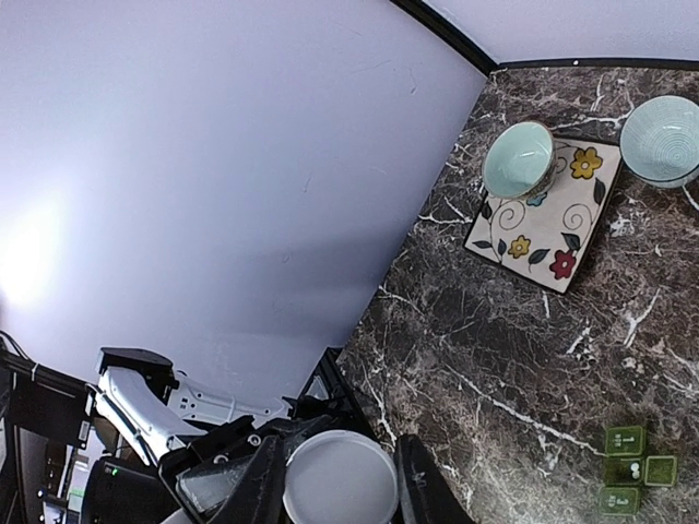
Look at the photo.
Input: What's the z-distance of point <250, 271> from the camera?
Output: 0.711 m
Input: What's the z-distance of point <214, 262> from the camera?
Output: 0.682 m
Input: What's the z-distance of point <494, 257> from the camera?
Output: 0.496 m
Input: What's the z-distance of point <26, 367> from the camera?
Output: 0.599 m
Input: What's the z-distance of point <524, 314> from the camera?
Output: 0.438 m
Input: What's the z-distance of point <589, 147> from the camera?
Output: 0.401 m
